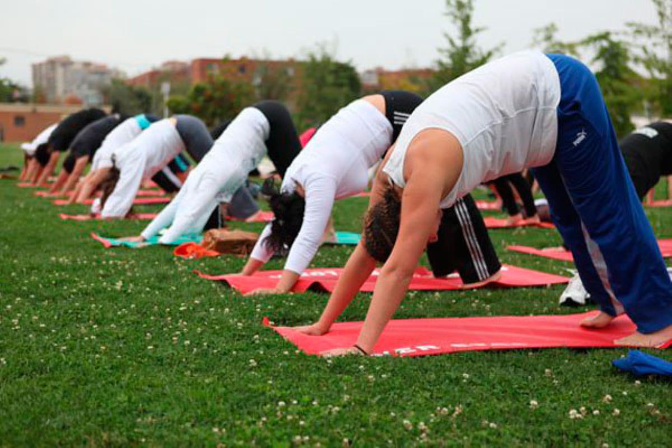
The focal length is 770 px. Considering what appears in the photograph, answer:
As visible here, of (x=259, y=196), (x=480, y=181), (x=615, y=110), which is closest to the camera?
(x=480, y=181)

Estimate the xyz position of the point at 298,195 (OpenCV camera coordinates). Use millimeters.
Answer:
(-303, -227, 6176)

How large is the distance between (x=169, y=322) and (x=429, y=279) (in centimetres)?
275

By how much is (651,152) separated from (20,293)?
565cm

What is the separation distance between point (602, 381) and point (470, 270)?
108 inches

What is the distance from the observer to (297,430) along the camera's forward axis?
115 inches

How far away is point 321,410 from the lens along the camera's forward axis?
3.12m

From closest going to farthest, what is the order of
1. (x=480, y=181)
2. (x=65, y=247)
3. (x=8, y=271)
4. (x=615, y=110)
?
(x=480, y=181) < (x=8, y=271) < (x=65, y=247) < (x=615, y=110)

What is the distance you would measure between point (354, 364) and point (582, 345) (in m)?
1.40

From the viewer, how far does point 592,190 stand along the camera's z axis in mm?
4242

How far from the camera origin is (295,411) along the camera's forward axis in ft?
10.2

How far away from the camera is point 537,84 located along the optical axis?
4.09 metres

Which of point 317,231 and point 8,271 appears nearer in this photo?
point 317,231

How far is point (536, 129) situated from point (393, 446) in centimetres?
205

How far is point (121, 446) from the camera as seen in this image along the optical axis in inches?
110

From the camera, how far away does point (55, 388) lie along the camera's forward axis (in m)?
3.46

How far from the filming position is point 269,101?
8.93 m

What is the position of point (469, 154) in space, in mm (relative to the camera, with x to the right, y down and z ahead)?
(664, -345, 3844)

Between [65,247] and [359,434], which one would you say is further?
[65,247]

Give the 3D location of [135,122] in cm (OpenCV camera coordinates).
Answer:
(-362, -184, 1394)

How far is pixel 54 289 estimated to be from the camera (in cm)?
593

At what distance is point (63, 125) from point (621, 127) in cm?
2009

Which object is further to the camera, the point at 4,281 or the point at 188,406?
the point at 4,281
